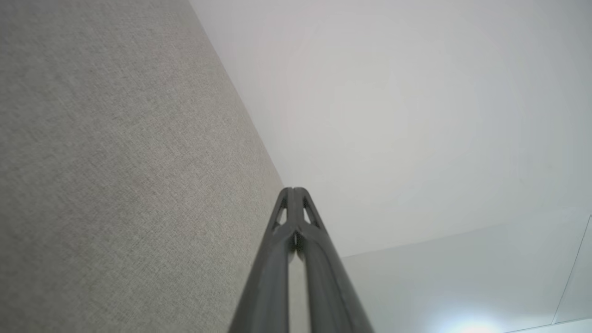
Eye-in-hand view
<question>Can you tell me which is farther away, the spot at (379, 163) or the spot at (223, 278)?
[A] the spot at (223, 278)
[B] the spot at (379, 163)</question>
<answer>B</answer>
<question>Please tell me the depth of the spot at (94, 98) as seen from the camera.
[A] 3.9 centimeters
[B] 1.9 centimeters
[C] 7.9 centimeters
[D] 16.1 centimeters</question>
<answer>D</answer>
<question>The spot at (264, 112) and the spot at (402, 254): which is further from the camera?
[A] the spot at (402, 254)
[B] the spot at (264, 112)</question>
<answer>A</answer>
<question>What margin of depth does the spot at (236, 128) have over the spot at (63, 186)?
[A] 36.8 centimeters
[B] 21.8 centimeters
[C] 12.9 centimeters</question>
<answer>B</answer>
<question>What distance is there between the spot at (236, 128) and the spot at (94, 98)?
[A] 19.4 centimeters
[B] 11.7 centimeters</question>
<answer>A</answer>
